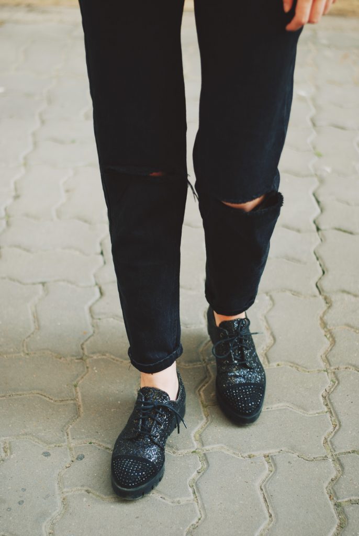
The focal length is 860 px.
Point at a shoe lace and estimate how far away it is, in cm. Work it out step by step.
Location: (155, 416)
Endpoints: (139, 417), (179, 413)
Apparent span = √((179 - 139)² + (417 - 413)²) = 40 px
Actual span ≈ 7.5 cm
Distance from the camera = focal length × actual span / apparent span = 860 × 7.5 / 40 = 161.2 cm
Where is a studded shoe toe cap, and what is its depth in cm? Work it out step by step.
Location: (132, 471)
Endpoints: (112, 470), (157, 471)
Apparent span = √((157 - 112)² + (471 - 470)²) = 45 px
Actual span ≈ 8.1 cm
Distance from the camera = focal length × actual span / apparent span = 860 × 8.1 / 45 = 154.8 cm
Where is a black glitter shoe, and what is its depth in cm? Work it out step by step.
Location: (145, 441)
Endpoints: (122, 497), (177, 370)
Apparent span = √((177 - 122)² + (497 - 370)²) = 138 px
Actual span ≈ 25.3 cm
Distance from the camera = focal length × actual span / apparent span = 860 × 25.3 / 138 = 157.7 cm
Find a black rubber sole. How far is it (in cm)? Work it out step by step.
Location: (148, 484)
Endpoints: (127, 499), (184, 403)
Apparent span = √((184 - 127)² + (499 - 403)²) = 112 px
Actual span ≈ 20.1 cm
Distance from the camera = focal length × actual span / apparent span = 860 × 20.1 / 112 = 154.3 cm
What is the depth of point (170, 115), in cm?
141.2
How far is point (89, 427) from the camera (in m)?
1.670
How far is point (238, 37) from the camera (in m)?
1.311
